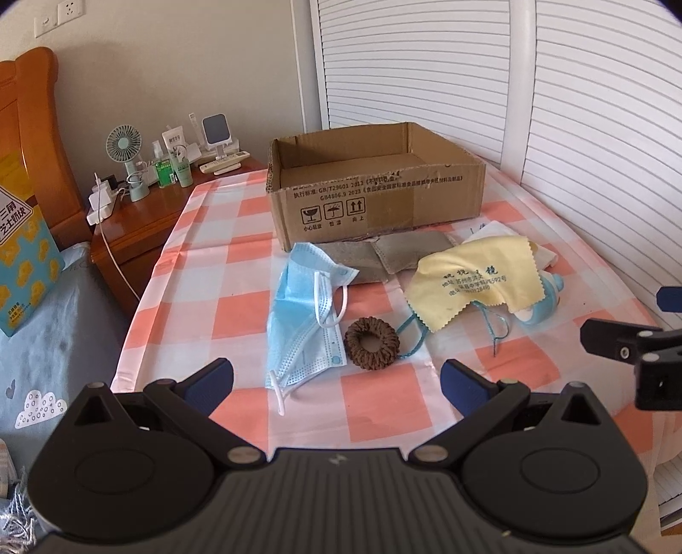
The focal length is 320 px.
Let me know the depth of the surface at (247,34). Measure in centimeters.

75.4 centimeters

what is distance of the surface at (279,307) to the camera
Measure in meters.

0.271 meters

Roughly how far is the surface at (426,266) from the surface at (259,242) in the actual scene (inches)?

7.9 inches

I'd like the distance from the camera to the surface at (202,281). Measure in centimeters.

33.1 centimeters

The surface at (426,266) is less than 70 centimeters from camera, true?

Yes

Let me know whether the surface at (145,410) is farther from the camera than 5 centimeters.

Yes

